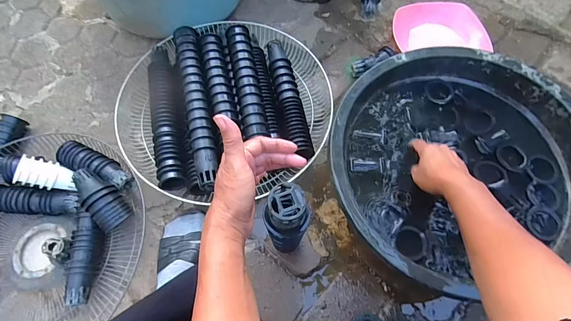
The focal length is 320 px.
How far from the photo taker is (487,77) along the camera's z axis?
595 mm

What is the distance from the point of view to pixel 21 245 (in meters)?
0.60

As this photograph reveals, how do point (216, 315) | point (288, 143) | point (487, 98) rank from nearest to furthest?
1. point (216, 315)
2. point (288, 143)
3. point (487, 98)

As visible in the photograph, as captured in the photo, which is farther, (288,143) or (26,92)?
(26,92)

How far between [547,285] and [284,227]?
23.3 cm

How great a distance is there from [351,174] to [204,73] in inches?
14.08

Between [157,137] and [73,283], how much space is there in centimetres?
28.2

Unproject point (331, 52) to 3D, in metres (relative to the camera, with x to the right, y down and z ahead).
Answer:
(0.116, -0.273, 0.812)

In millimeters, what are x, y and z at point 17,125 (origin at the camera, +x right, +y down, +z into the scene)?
(-576, -76, 691)

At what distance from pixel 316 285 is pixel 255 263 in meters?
0.12

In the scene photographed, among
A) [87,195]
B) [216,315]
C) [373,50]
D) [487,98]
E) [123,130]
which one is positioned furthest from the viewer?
[373,50]

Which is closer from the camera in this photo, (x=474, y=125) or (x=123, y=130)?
(x=474, y=125)

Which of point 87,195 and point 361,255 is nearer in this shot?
point 87,195

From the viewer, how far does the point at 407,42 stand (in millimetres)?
784

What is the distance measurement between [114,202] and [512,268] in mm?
574

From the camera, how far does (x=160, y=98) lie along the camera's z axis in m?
0.64

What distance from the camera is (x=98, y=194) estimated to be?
21.79 inches

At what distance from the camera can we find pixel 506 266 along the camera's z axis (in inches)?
11.65

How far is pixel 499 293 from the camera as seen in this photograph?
29.1 centimetres

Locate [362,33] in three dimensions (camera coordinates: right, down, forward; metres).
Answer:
(0.203, -0.333, 0.843)

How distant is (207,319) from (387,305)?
0.43 metres

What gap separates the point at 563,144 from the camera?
21.50 inches

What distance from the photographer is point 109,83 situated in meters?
0.75
